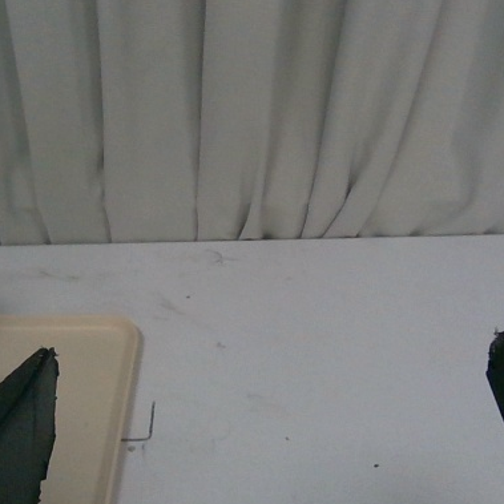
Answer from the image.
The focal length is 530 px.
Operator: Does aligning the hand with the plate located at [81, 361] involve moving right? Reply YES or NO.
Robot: NO.
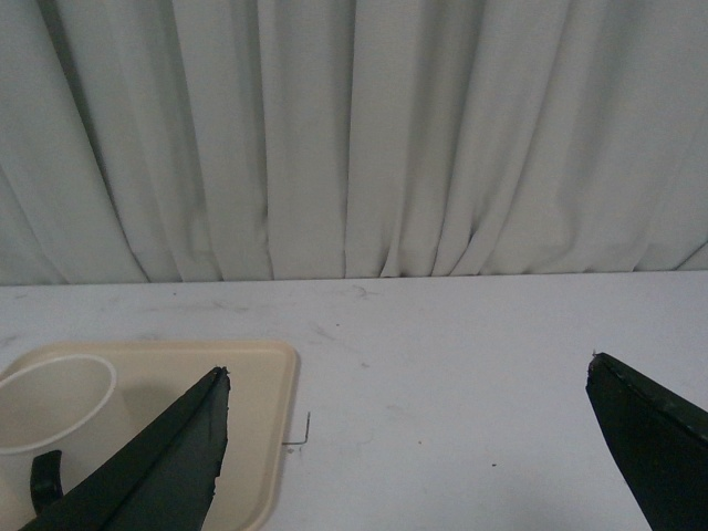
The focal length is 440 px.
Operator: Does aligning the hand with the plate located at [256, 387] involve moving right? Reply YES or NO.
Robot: NO.
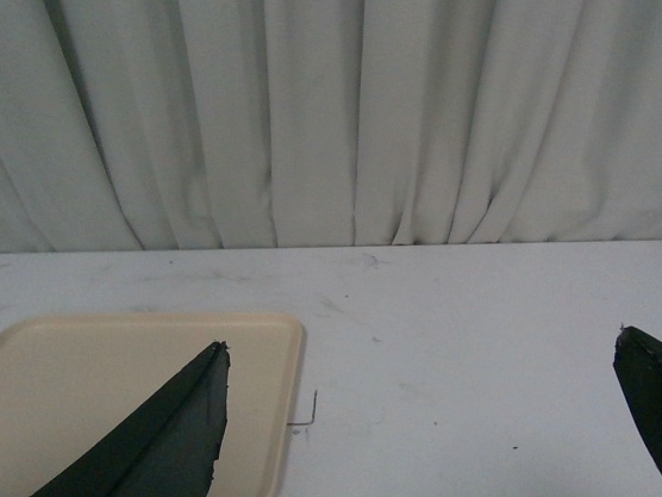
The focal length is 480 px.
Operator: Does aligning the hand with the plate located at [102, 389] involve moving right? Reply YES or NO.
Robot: NO.
